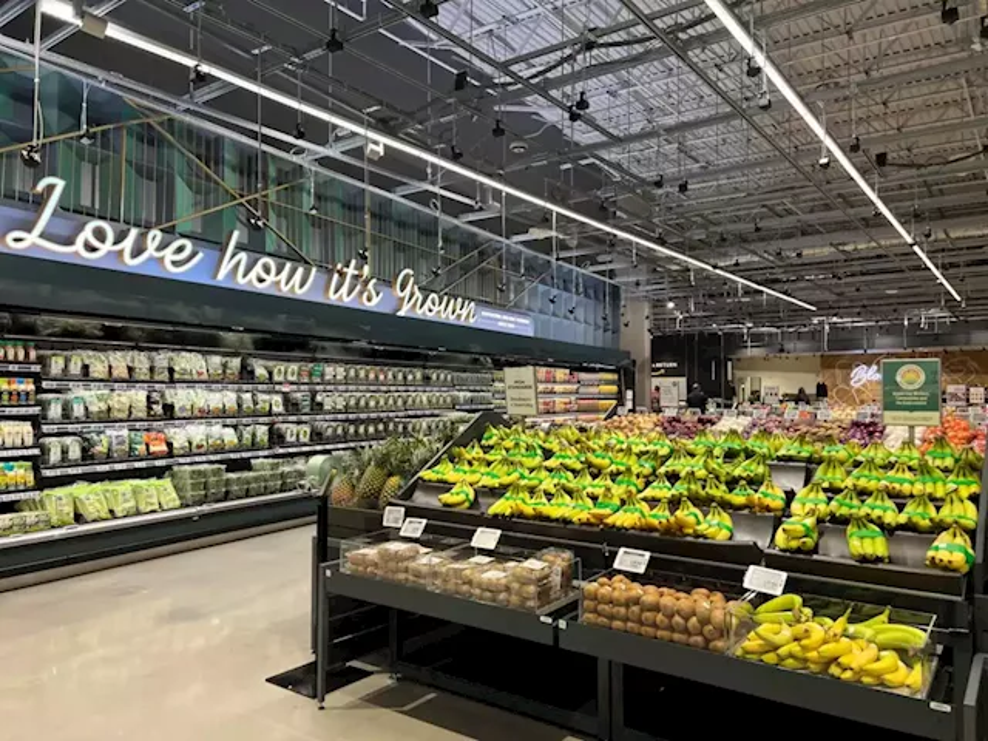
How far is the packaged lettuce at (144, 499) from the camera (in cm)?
688.3
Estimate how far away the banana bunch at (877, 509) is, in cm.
293.8
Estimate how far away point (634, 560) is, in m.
3.06
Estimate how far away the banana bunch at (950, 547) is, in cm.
257.8
